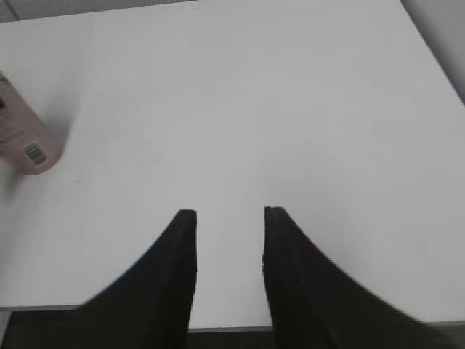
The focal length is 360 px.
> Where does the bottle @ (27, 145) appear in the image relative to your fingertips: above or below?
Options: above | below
above
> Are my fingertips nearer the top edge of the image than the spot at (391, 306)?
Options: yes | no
yes
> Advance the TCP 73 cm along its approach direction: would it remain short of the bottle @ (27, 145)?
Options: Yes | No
No
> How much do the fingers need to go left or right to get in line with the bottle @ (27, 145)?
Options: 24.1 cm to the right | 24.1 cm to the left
24.1 cm to the left
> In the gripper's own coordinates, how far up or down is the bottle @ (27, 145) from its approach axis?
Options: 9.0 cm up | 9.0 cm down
9.0 cm down
